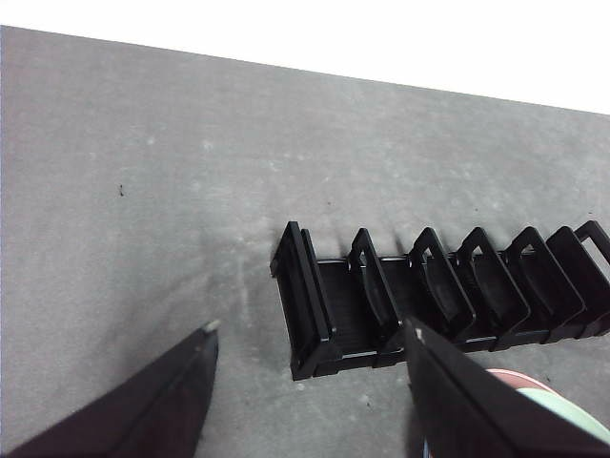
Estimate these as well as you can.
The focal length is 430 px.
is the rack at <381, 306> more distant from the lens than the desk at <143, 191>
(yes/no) no
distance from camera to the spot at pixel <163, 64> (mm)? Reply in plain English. From where the picture was taken, the spot at pixel <163, 64> is about 625mm away.
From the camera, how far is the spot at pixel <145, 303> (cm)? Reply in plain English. The estimated depth of the spot at pixel <145, 303> from the camera is 39.3cm.
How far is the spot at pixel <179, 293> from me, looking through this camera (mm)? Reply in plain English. The camera sees the spot at pixel <179, 293> at a depth of 409mm.
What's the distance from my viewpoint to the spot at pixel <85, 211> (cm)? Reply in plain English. The distance between the lens and the spot at pixel <85, 211> is 43.6cm.
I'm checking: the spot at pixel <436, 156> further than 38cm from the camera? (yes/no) yes
